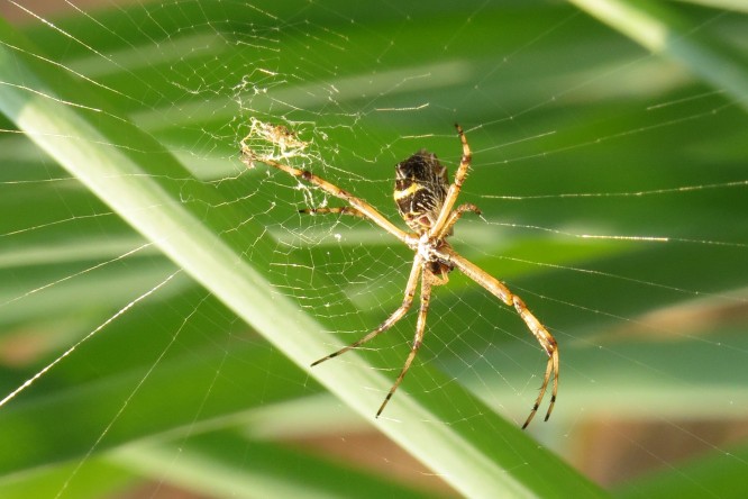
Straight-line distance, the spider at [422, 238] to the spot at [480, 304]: 0.024 m.
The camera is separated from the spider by 0.164 m.
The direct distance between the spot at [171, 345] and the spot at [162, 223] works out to 0.031 m.
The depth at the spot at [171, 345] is 0.128 m.
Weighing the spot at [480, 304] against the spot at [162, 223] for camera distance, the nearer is the spot at [162, 223].
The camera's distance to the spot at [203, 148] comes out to 0.145 m.
